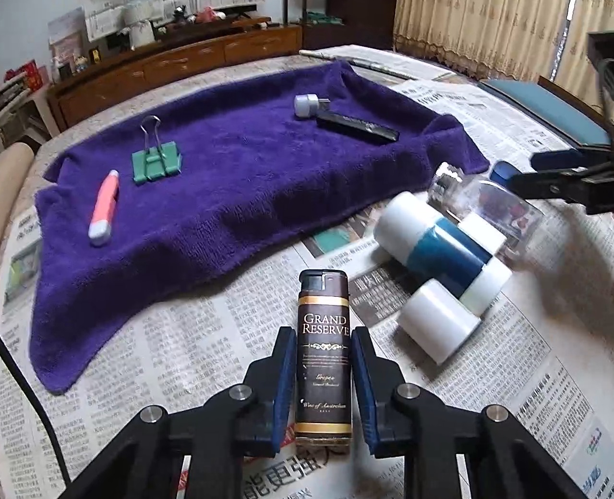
From the camera's point of view, is the surface at (570, 317) more than 80mm away? Yes.
What's the depth of the surface at (295, 121) in this frame? 278mm.
So which is further, the surface at (546, 298) or the surface at (471, 452)? The surface at (546, 298).
For my depth test, please say which of the surface at (473, 361) and the surface at (394, 418) is the farther object. The surface at (473, 361).
Find the distance between the surface at (116, 253) and the camera. 128mm.
Q: distance between the surface at (116, 253) and the surface at (471, 452)? 166mm.
How far do you reckon the surface at (570, 317) is from the surface at (546, 298)? 25mm.
